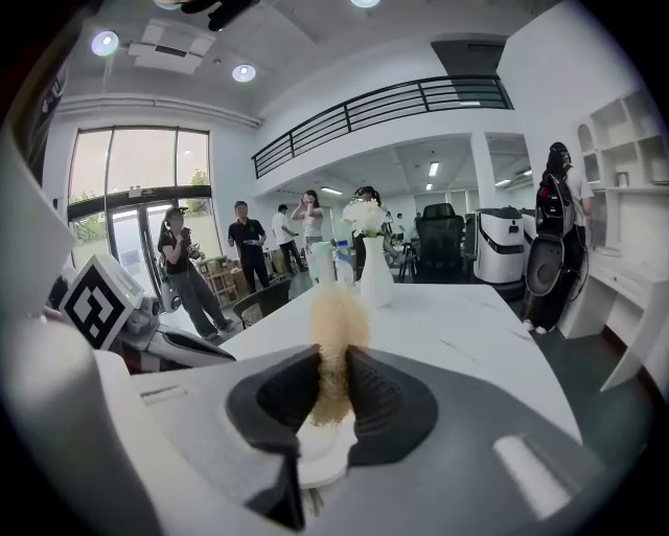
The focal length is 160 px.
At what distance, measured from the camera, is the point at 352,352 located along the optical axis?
0.092 m

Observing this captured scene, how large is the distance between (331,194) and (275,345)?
552.7cm

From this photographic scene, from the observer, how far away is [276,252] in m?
4.147

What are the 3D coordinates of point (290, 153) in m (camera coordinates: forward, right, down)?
(3.281, -1.120, -2.772)

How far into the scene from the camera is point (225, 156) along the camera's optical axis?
126.36 inches

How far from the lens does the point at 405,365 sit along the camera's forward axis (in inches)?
2.73

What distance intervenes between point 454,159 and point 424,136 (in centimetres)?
139.7

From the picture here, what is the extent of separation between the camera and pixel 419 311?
392 millimetres

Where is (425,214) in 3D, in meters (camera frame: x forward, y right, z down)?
(1.589, 1.010, -0.598)

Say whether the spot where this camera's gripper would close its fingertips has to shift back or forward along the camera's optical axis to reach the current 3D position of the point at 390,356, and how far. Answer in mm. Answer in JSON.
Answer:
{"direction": "back", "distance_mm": 25}

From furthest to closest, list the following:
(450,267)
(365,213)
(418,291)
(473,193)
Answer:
(473,193) > (450,267) > (418,291) > (365,213)

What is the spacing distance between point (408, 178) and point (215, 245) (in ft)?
18.526

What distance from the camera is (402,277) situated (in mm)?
2055

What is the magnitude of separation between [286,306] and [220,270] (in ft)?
9.092

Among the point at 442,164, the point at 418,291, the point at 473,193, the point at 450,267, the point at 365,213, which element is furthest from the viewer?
the point at 473,193

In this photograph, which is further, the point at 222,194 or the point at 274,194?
the point at 274,194

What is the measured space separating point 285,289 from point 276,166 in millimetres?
3709

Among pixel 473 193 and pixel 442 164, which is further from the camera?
pixel 473 193

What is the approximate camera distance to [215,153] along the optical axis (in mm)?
3000

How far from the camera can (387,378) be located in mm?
62

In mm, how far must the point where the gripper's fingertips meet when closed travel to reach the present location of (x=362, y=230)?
307

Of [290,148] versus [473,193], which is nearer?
[290,148]

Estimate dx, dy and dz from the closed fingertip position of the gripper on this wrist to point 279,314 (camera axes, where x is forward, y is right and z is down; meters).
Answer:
(0.384, -0.178, 0.102)

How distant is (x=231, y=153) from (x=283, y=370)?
5.403 meters

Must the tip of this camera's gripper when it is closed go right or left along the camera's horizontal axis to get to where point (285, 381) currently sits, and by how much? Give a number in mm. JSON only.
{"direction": "left", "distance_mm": 19}

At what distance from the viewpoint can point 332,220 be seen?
17.713ft

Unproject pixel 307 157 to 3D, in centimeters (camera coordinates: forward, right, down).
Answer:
(300.5, -61.4, -238.4)
